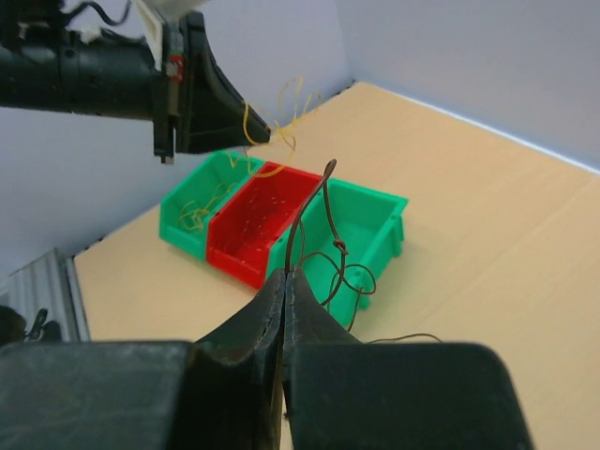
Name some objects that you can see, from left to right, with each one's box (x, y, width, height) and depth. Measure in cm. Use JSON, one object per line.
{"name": "green plastic bin", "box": [159, 151, 104, 109], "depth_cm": 64.9}
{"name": "red plastic bin", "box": [206, 167, 115, 122], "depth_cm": 57.0}
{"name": "green plastic bin", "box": [267, 179, 141, 147], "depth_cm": 52.1}

